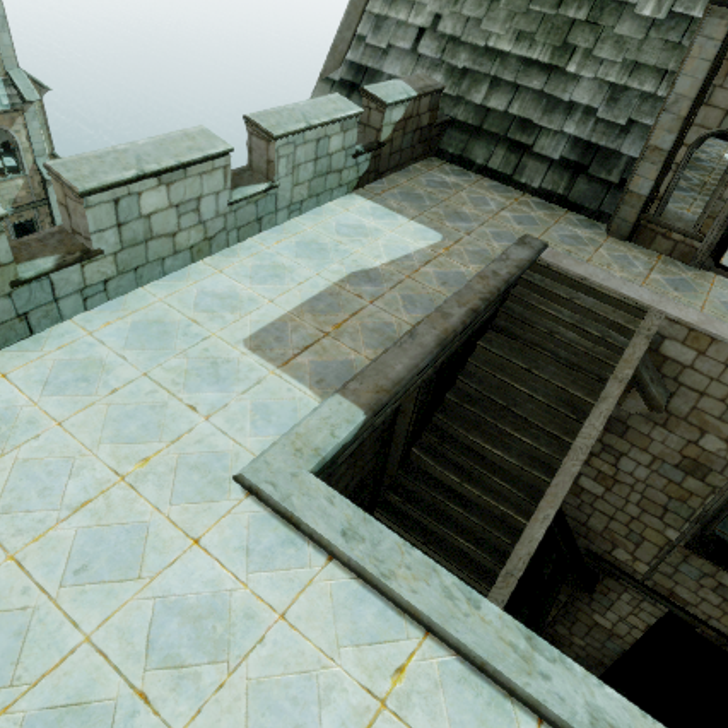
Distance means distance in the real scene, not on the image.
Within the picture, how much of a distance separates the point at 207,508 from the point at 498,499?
5.31 metres

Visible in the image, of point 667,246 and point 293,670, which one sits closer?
point 293,670

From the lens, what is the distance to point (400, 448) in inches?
366

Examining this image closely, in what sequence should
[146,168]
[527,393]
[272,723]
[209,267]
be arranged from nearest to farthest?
[272,723] → [146,168] → [209,267] → [527,393]

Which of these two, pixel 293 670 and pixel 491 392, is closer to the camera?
pixel 293 670

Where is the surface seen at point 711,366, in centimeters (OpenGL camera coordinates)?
(593, -3, -913)

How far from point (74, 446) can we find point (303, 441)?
7.66ft

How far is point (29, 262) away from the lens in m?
6.56

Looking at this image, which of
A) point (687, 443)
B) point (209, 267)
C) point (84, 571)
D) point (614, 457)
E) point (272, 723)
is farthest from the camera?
point (614, 457)

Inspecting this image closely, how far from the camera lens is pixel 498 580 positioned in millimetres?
8593

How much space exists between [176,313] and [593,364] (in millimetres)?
6907

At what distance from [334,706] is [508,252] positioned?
781 centimetres

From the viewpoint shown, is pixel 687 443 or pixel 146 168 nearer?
pixel 146 168

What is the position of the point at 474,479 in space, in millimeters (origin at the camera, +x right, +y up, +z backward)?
(1889, -1939, -9338)

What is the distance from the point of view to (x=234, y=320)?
759 cm

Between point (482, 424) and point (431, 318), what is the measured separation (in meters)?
2.62

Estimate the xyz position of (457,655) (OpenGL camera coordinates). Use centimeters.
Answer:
(79, -244, -471)

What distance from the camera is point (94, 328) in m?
7.12

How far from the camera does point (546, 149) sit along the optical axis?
1205 centimetres

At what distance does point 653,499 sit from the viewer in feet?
36.6

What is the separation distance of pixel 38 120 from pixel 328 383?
118 feet

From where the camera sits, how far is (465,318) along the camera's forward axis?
26.8 ft

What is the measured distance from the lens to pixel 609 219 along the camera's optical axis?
11.5 metres
